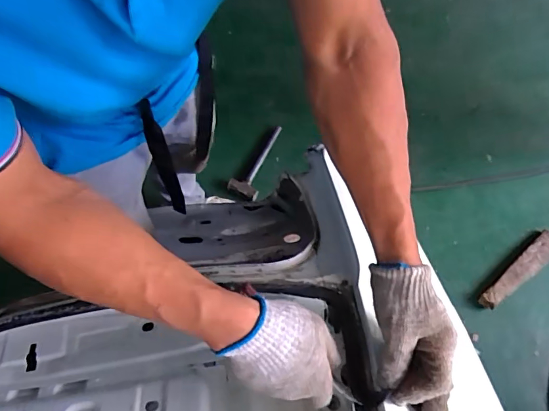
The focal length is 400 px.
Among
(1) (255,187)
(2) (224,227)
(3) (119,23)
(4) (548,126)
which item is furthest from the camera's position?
(4) (548,126)

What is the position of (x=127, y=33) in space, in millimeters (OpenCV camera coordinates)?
(-107, -126, 291)

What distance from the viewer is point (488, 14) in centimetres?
210.6

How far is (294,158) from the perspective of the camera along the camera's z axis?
1.477 m

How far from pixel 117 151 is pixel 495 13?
89.57 inches

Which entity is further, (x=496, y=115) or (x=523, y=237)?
(x=496, y=115)

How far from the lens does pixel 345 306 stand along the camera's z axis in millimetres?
523

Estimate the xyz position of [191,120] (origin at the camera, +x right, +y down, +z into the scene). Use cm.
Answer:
(-15.6, -16.1, 75.5)

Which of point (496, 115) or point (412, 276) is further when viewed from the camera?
point (496, 115)

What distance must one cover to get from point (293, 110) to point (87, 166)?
1085 millimetres

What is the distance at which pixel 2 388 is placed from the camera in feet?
1.856

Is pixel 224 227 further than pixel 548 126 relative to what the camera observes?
No

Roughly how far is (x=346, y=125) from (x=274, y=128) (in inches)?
45.99

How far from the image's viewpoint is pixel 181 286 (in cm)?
34.8

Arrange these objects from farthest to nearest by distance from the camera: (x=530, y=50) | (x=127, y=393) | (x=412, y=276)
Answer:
(x=530, y=50) > (x=127, y=393) > (x=412, y=276)

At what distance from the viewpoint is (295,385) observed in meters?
0.376

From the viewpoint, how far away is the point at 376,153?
15.03 inches

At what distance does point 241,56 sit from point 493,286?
4.119 ft

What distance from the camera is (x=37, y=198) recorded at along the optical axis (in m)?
0.313

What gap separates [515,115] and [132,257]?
1.855 m

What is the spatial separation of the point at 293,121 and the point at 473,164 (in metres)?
0.734

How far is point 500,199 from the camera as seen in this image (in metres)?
1.501

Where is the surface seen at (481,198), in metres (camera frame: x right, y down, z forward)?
(0.769, -0.027, 1.497)
